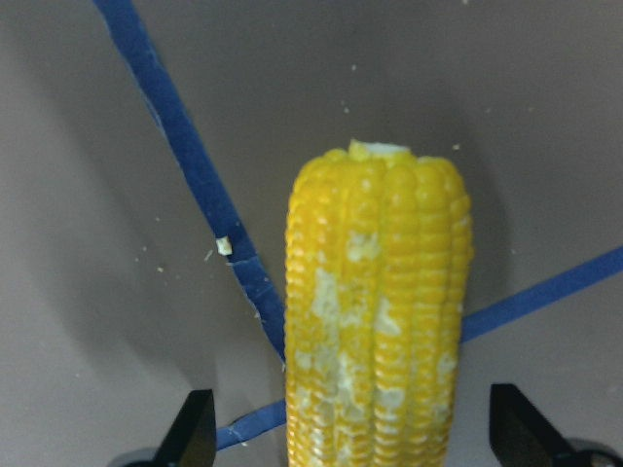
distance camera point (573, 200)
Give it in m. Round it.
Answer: 0.16m
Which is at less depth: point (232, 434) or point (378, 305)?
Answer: point (378, 305)
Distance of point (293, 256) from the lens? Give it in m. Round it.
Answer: 0.12m
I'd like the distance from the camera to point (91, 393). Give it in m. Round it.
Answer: 0.16m
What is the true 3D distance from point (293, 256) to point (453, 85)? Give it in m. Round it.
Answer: 0.08m
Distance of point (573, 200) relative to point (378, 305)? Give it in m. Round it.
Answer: 0.10m
